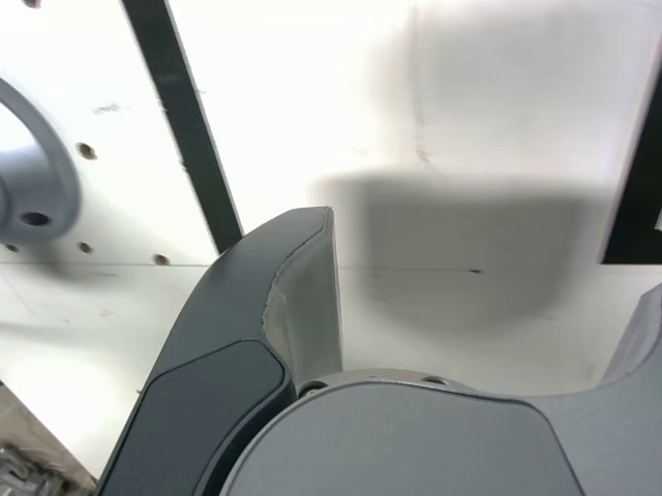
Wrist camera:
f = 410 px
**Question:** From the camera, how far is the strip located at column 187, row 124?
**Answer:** 183 mm

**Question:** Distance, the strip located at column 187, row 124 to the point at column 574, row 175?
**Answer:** 166 mm

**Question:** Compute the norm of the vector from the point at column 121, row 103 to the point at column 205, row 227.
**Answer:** 71 mm

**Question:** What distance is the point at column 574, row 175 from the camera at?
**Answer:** 161 mm

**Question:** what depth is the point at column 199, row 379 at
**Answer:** 69 mm

